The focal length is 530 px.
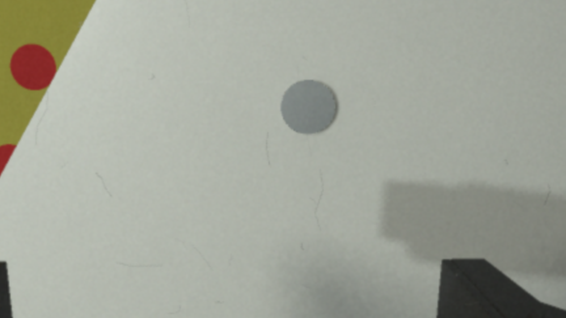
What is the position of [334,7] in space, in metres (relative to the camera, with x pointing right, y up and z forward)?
(0.020, 0.060, 0.210)

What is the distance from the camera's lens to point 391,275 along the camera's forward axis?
0.235 metres

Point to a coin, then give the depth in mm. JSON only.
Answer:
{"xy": [307, 106], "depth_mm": 215}

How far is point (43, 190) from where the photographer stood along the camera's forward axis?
0.218 meters

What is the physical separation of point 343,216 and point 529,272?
8.6 centimetres

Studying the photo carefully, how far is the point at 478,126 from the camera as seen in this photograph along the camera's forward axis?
8.80 inches

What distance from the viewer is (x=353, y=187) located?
226 mm

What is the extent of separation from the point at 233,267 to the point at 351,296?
0.053 meters

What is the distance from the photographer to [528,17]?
0.215 meters

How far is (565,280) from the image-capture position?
240mm

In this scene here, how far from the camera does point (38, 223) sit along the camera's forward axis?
22.1cm

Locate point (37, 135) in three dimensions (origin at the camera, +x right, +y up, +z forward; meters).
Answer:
(-0.102, 0.010, 0.213)

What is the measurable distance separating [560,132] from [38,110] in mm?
215

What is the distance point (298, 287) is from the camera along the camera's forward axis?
0.767 feet

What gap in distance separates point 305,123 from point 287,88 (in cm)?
1.6
